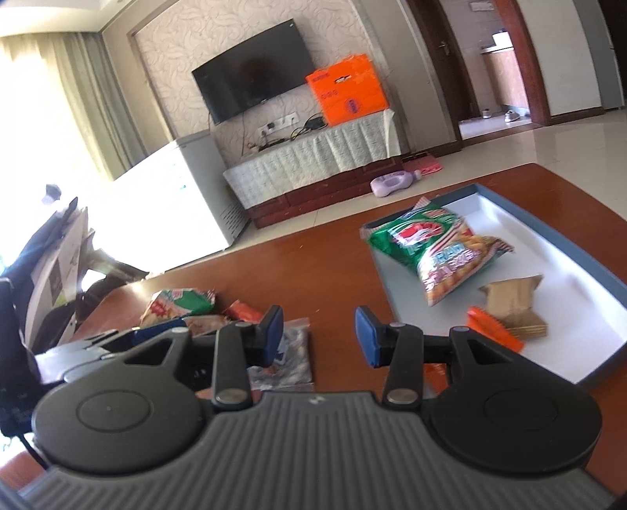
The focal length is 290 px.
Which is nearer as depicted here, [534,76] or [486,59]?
[534,76]

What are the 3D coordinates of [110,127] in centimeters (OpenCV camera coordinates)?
(-197.3, -106.4, 206.5)

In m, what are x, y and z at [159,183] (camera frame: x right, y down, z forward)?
(-1.148, -0.410, 1.835)

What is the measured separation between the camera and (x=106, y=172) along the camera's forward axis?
2.021 m

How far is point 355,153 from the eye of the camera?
1.804 m

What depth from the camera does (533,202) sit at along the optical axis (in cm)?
32.5

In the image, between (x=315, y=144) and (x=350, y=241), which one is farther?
(x=315, y=144)

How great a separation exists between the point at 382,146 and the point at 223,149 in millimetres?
1376

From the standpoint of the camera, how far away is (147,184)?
1848mm

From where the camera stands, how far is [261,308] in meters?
0.367

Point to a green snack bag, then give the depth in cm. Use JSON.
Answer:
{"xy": [431, 247], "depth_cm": 23.3}

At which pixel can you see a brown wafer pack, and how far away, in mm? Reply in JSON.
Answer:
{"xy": [513, 302], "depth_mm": 175}

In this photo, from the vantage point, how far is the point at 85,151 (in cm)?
185.9

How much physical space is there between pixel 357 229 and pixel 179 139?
173.9 cm

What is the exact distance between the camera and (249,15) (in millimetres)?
1759

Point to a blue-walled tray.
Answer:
(611, 282)

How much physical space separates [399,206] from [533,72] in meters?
2.486

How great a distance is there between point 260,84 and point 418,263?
218.6 cm

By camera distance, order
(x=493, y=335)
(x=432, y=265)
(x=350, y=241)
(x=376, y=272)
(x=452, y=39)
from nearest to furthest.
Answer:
(x=493, y=335)
(x=432, y=265)
(x=376, y=272)
(x=350, y=241)
(x=452, y=39)

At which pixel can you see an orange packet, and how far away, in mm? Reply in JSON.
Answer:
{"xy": [495, 327], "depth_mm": 170}

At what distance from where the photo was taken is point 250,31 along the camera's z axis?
1.831 metres
